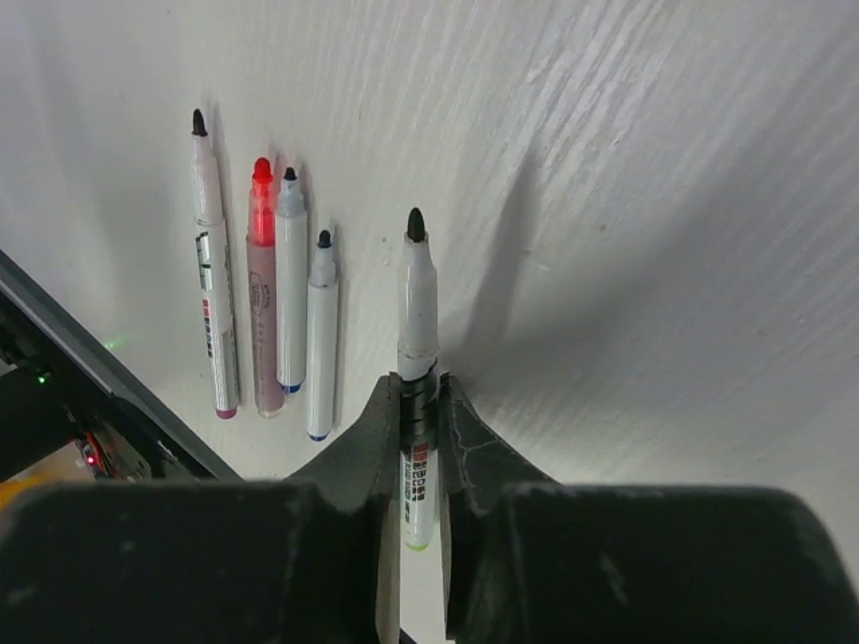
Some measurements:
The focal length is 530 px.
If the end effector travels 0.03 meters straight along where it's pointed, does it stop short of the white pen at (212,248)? Yep.
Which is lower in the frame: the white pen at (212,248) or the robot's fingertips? The robot's fingertips.
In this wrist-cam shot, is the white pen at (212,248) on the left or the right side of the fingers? Left.
